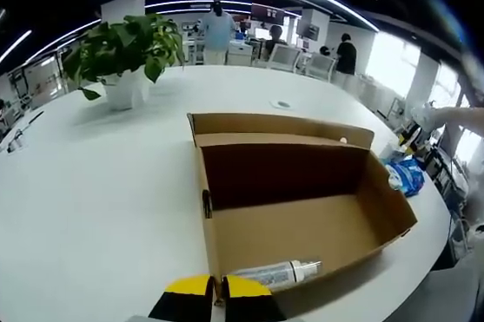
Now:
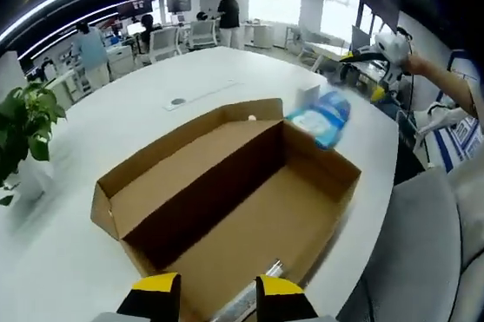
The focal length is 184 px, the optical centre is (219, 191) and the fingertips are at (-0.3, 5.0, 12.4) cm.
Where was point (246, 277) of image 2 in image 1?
[278, 258]
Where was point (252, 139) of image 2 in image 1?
[342, 146]
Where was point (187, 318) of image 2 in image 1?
[212, 254]
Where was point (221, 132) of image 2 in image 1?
[314, 138]
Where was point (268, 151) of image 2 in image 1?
[348, 169]
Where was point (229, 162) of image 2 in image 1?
[317, 152]
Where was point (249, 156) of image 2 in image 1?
[332, 162]
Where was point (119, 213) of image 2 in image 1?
[201, 140]
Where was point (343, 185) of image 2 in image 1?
[396, 230]
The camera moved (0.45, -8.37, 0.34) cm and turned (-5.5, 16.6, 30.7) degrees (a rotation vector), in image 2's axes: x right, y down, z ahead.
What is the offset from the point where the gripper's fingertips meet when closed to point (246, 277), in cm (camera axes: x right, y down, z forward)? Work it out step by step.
In image 1: (278, 258)
Lens distortion: too large to triangulate
Estimated depth ≈ 22.6 cm
Right of the camera ≈ 3.7 cm
Down from the camera ≈ 11.6 cm
Offset = (right, down, depth) − fingertips = (3.7, 11.6, 22.6) − (-0.3, 5.0, 12.4) = (4.0, 6.6, 10.2) cm
Would the fingertips close on that exact spot? no
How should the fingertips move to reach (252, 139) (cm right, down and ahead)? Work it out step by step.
In image 1: (342, 146)
Lens distortion: too large to triangulate
Estimated depth ≈ 24.5 cm
Right of the camera ≈ 4.6 cm
Down from the camera ≈ -7.2 cm
Offset = (right, down, depth) − fingertips = (4.6, -7.2, 24.5) − (-0.3, 5.0, 12.4) = (4.9, -12.2, 12.1) cm
Would the fingertips close on that exact spot? no
